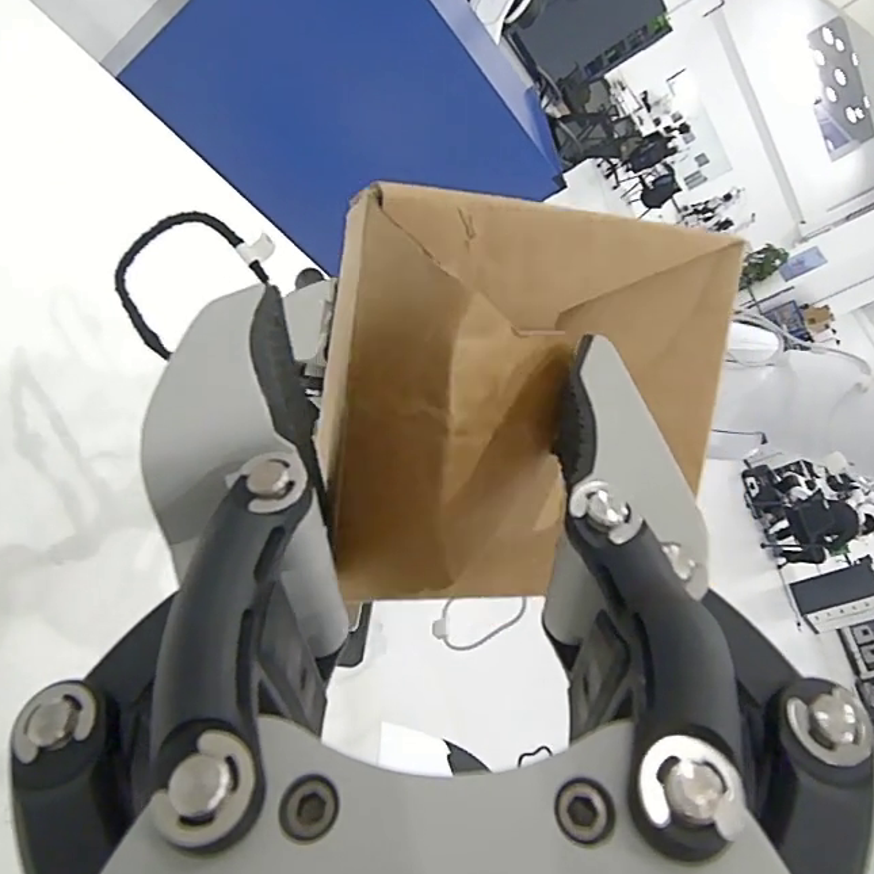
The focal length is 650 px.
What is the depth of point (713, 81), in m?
5.956
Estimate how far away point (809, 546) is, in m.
5.610
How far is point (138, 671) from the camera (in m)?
0.076
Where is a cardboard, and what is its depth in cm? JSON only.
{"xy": [464, 304], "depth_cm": 12.0}
